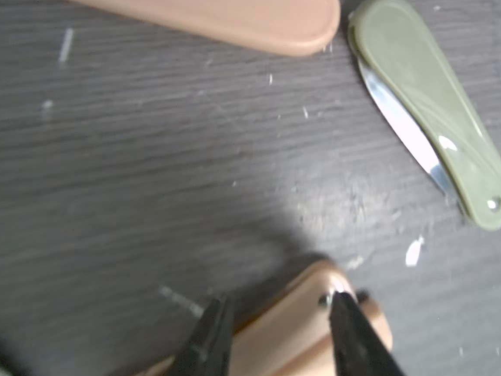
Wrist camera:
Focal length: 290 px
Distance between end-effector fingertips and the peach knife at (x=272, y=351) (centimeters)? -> 1.6
